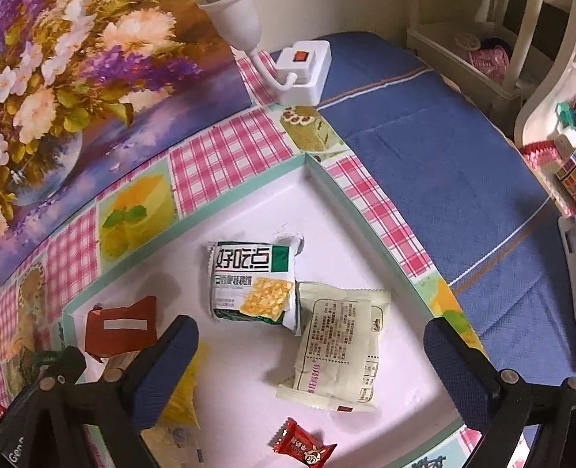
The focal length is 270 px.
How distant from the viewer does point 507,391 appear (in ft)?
0.16

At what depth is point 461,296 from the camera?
0.17 meters

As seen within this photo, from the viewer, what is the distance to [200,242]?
22.8cm

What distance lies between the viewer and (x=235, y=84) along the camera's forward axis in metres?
0.27

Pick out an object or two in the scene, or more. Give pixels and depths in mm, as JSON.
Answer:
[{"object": "power block", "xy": [300, 68], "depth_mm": 239}, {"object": "red-brown packet", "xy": [121, 326], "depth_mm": 183}, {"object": "small red candy", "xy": [304, 448], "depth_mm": 134}, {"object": "cream packet", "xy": [339, 351], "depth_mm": 155}, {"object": "green-white cracker packet", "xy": [253, 284], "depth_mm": 175}]

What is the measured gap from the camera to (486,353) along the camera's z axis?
0.483 ft

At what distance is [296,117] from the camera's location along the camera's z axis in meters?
0.28

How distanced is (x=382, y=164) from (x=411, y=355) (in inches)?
6.43

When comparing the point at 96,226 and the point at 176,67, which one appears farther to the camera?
the point at 96,226

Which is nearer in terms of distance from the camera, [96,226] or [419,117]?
[419,117]

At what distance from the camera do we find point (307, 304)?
0.574ft

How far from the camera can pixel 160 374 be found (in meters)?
0.07

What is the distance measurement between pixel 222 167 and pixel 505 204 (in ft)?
0.92

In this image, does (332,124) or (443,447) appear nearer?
(443,447)

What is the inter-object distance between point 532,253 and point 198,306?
0.960ft

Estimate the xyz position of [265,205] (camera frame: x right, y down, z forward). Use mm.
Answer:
(-19, -24, 231)

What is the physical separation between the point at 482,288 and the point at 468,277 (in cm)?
1.5

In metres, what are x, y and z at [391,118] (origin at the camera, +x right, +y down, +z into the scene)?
(0.106, -0.122, 0.252)
